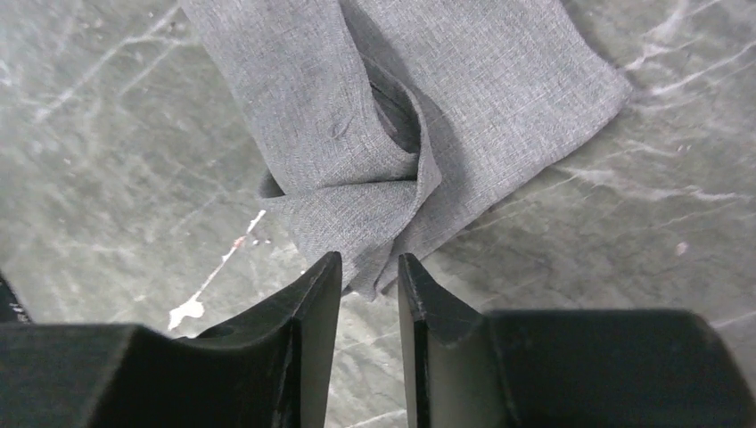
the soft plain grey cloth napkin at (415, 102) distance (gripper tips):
0.081 m
